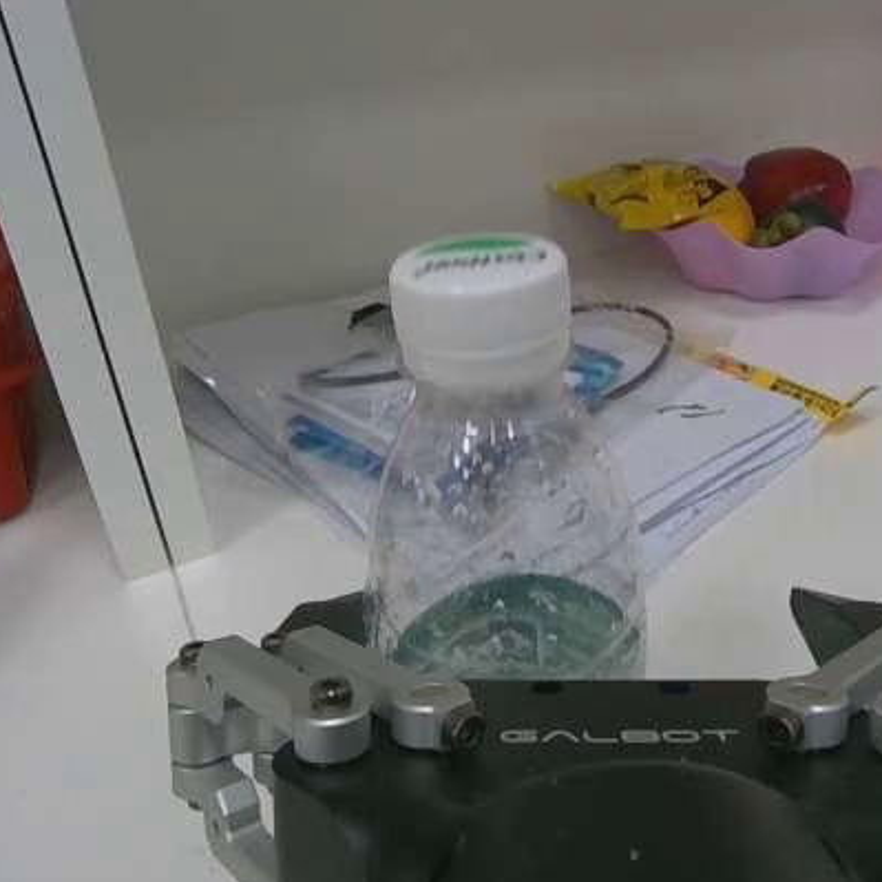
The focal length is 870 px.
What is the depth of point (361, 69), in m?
0.551
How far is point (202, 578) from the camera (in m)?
0.356
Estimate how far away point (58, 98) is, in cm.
27.6
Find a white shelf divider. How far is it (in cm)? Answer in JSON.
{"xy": [51, 226], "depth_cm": 29.0}
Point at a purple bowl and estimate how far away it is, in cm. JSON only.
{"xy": [790, 235], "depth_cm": 57.1}
